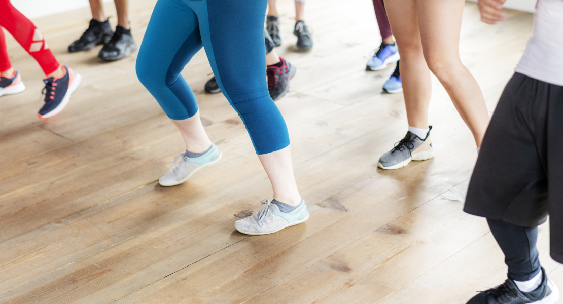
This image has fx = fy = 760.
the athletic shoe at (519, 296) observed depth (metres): 1.95
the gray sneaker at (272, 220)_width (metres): 0.10
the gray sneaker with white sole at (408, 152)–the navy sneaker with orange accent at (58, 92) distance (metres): 1.67
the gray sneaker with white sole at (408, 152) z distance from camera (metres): 2.74
